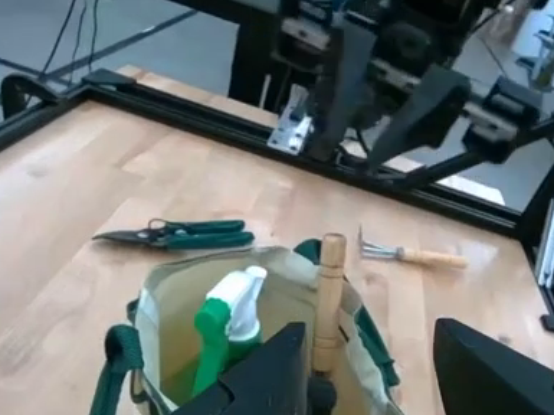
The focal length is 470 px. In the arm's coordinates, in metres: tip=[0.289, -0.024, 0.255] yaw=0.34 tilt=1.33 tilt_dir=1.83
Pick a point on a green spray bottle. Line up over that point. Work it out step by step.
Green spray bottle: pixel (218, 316)
Where the gripper would land: below the picture
Gap right in the picture ≈ -0.036 m
Gap up in the picture ≈ 0.085 m
Picture right, in the arm's axes = (cos(yaw), sin(yaw)) = (cos(0.34), sin(0.34)) = (0.943, 0.333)
Picture up, in the arm's axes = (-sin(yaw), cos(yaw)) = (-0.333, 0.943)
Move = gap right × picture right + gap up × picture up = -0.036 × (0.943, 0.333) + 0.085 × (-0.333, 0.943) = (-0.062, 0.068) m
New position = tip + move = (0.289, -0.024) + (-0.062, 0.068) = (0.227, 0.044) m
Length of the move = √((-0.062)² + 0.068²) = 0.092 m
Lined up before the move (within 0.02 m)? 0.092 ≥ 0.02, so no
